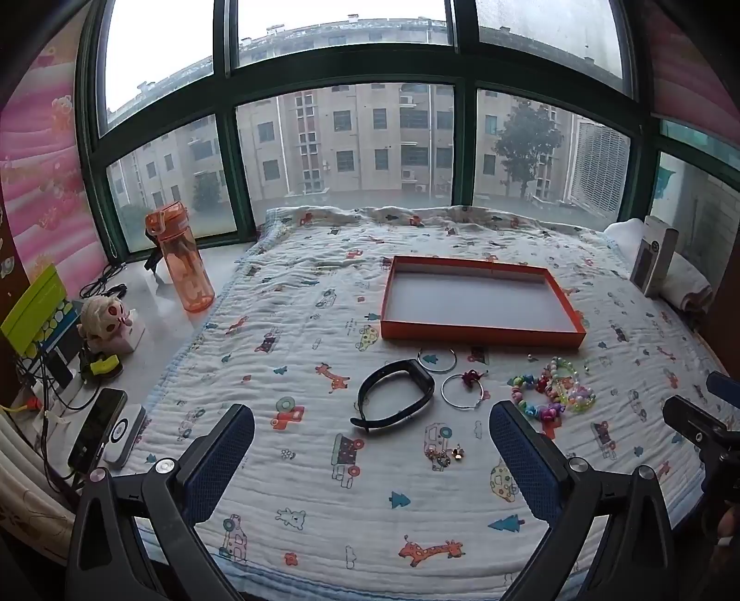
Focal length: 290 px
The camera's distance to the spot at 309,332 comes out to 0.402 m.
The vector from the spot at 279,383 to the spot at 321,121 has a length of 0.632 m.
Seen from the camera, the spot at 459,329 lies at a depth of 0.351 m.
